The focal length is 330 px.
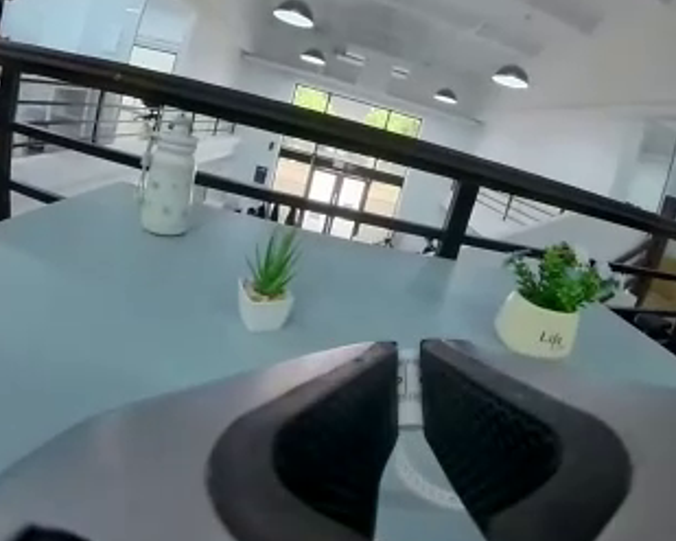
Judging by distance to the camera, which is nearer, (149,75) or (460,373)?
(460,373)

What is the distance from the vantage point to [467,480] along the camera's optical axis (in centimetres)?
8.9

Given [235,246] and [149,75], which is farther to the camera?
[149,75]

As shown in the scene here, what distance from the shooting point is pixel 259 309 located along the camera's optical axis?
1.230 ft

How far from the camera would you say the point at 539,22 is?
3.24 m

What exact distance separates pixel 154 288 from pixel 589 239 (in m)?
3.40

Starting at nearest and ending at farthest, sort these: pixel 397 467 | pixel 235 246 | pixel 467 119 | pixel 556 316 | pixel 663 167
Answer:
pixel 397 467, pixel 556 316, pixel 235 246, pixel 663 167, pixel 467 119

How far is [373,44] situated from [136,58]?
4.01 m

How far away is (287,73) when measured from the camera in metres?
5.73

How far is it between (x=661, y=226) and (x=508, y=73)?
141.10 inches

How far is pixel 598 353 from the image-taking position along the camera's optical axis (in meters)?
0.48

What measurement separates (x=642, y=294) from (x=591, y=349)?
3.38 metres

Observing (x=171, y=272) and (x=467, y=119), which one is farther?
(x=467, y=119)

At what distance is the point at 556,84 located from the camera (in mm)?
3830

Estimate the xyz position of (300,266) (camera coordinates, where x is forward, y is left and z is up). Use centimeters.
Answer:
(58.2, 6.4, 0.7)

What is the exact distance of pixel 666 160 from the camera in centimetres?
332.5

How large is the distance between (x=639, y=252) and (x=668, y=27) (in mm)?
2826

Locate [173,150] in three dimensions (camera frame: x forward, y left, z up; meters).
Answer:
(0.488, 0.265, 0.176)

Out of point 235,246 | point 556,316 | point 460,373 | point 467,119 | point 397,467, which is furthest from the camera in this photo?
point 467,119

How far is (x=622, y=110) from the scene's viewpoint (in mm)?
2851

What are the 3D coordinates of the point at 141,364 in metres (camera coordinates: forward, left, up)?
(0.301, 0.180, -0.091)

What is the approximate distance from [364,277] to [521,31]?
5.32 metres

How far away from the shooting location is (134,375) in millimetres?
288
